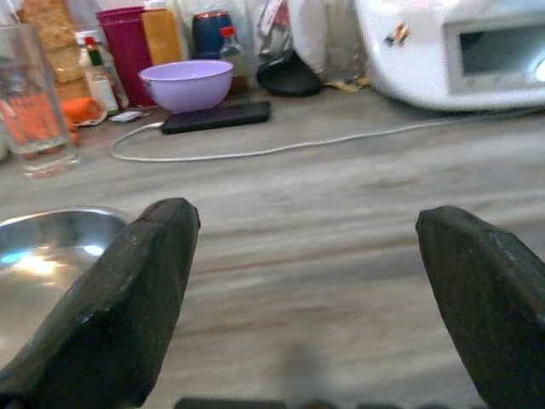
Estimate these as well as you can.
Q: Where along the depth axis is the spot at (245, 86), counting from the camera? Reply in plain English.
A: From the viewpoint of this photo, the spot at (245, 86) is 60.3cm away.
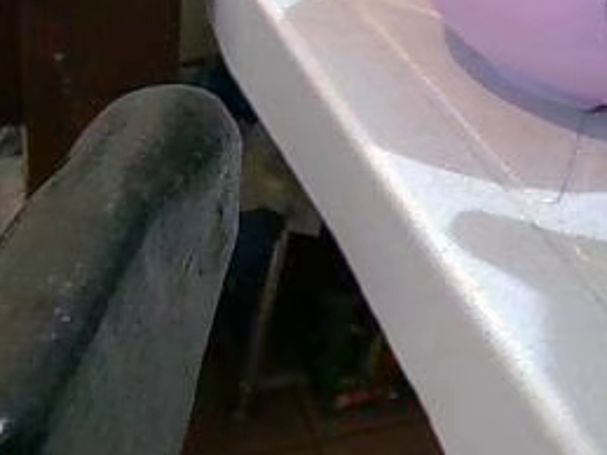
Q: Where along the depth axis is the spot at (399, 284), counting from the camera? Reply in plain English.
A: From the viewpoint of this photo, the spot at (399, 284) is 23.6cm away.
